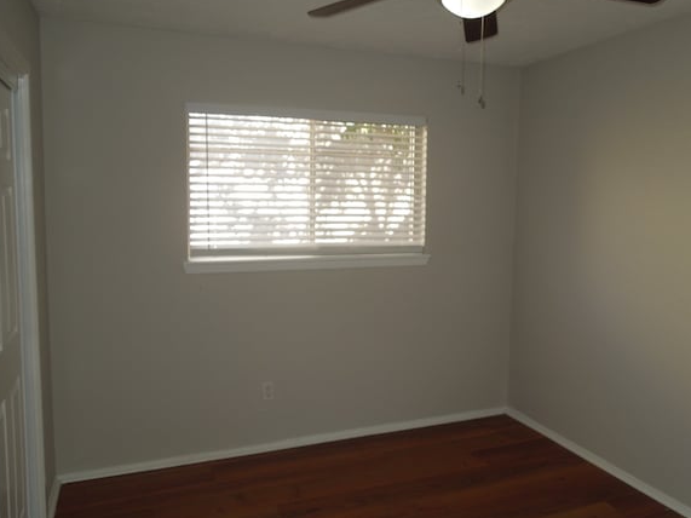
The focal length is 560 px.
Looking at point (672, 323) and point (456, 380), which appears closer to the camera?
point (672, 323)

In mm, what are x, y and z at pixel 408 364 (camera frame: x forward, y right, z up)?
(3711, 417, -701)

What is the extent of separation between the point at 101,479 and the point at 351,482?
1.36 metres

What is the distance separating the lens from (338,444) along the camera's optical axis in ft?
11.5

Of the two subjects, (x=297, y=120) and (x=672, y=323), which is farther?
(x=297, y=120)

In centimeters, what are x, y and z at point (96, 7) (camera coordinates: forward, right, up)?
(265, -117, 118)

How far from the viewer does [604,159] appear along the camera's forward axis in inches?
124

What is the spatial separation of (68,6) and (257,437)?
2.51 metres

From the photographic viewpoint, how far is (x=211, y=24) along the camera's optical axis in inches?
114

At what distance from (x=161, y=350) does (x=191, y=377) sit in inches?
9.2

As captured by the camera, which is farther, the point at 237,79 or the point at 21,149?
the point at 237,79

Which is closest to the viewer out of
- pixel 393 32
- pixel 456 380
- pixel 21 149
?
pixel 21 149

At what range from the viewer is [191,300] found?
10.4 feet

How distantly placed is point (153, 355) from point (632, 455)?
106 inches

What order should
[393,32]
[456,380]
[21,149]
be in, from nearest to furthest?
1. [21,149]
2. [393,32]
3. [456,380]

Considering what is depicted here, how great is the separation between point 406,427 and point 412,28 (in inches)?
97.4

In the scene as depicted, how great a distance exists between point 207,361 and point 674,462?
99.7 inches

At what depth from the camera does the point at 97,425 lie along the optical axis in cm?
308

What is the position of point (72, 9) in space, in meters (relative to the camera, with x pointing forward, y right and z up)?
(2.66, -1.29, 1.18)

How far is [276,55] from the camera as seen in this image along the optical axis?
10.5ft

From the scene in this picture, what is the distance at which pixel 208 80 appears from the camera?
10.1 ft

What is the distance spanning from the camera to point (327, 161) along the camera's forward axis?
11.1ft

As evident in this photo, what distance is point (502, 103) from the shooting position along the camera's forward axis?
3775mm
